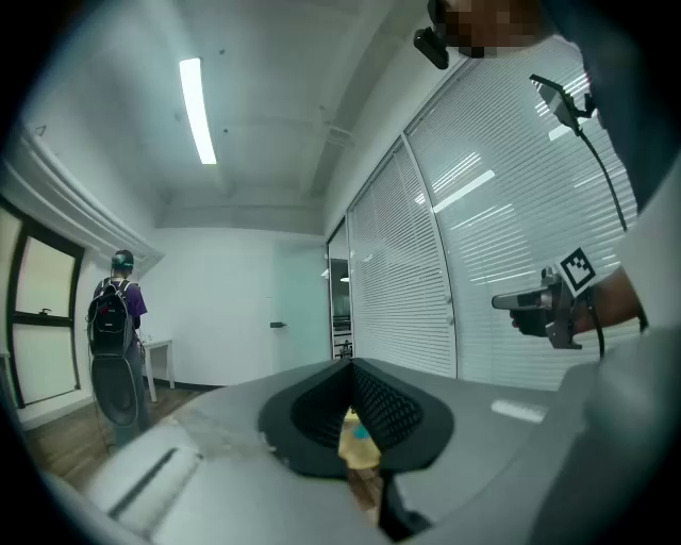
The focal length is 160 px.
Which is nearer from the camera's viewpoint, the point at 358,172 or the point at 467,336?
the point at 467,336

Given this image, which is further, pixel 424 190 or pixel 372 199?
pixel 372 199

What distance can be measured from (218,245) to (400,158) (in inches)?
103.05

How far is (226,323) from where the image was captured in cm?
191.1

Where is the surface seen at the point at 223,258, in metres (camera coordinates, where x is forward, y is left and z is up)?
(2.094, 1.779, 0.228)

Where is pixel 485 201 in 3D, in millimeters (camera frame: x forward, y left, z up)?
(520, -612, 307)

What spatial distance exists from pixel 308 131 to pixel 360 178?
1138 mm

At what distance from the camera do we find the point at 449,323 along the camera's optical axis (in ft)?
2.259

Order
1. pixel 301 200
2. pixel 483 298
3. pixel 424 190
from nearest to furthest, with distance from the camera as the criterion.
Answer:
pixel 483 298, pixel 424 190, pixel 301 200

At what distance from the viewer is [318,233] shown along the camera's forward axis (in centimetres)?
275.8

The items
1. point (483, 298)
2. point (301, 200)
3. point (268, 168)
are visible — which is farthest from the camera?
point (301, 200)

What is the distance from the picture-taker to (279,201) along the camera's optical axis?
2.663 m

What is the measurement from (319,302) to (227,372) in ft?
5.572

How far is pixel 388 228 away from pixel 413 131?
730mm

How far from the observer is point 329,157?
85.26 inches

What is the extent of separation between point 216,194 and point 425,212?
3.273 m

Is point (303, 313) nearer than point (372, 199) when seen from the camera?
No

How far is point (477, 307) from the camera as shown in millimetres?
571

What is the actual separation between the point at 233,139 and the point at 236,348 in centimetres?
291.6

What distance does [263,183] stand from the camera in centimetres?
253.1

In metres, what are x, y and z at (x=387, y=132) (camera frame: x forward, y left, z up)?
(1.064, -0.378, 1.177)

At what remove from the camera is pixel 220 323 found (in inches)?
74.06

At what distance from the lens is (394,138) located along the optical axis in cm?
97.7
